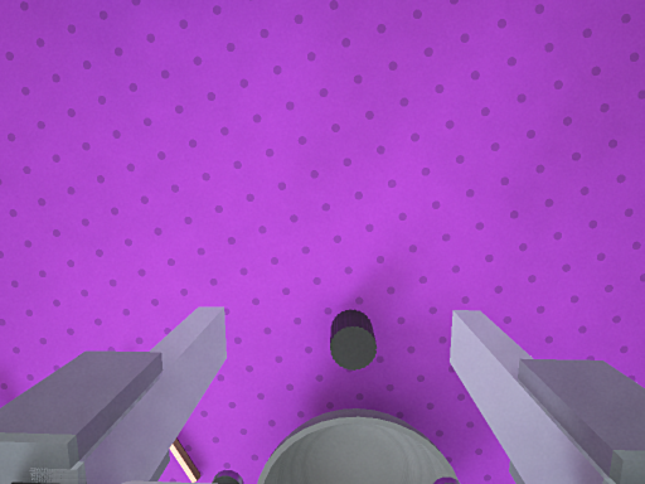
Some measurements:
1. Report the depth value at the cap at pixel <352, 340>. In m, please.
0.164m
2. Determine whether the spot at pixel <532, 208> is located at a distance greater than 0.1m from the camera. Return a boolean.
true
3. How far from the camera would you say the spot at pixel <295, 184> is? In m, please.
0.176m
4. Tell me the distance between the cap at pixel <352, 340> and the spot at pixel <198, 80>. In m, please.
0.140m
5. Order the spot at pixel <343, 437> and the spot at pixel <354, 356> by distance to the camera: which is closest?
the spot at pixel <354, 356>
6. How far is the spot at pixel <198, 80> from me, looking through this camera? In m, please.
0.170m
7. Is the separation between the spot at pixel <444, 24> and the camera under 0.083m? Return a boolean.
false
